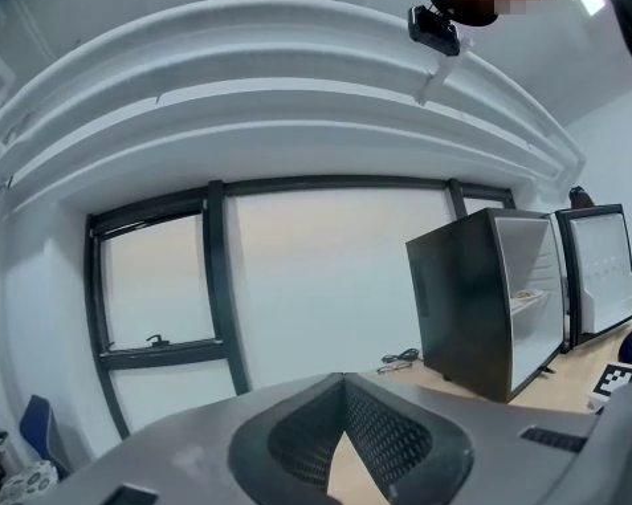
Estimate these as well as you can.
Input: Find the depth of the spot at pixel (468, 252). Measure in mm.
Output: 403 millimetres.
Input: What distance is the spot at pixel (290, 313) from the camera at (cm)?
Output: 104.0 centimetres.
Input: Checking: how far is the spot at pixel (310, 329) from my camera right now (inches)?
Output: 40.6 inches.
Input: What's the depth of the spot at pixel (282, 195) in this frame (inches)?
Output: 46.6 inches.
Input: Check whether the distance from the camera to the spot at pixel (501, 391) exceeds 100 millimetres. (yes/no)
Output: Yes.
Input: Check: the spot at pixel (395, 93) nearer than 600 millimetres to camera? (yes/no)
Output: No.
